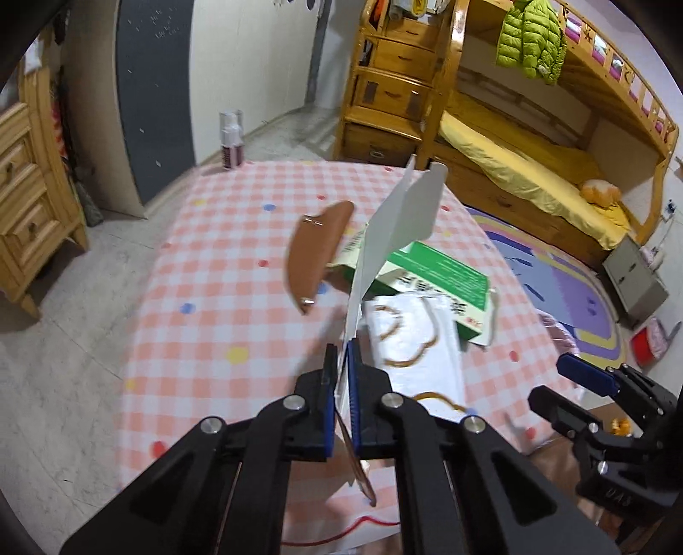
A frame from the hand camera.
### How much farther than pixel (412, 328) is pixel (244, 274) from the camera, in cm? Format: JSON
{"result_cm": 4.6}

### Which object, pixel (547, 309) or pixel (261, 136), has more distance to the camera? Format: JSON
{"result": "pixel (261, 136)"}

### Are the camera and pixel (478, 172) more than 200cm apart? Format: JSON
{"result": false}

### depth of pixel (274, 124)
In cm, please. Format: JSON
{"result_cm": 165.8}

### Tell me the distance between the camera and pixel (137, 243). In cm, please. Format: JSON
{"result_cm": 77.4}

### How far is pixel (274, 124) located from pixel (261, 136), in cm? Format: JSON
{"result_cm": 24.5}

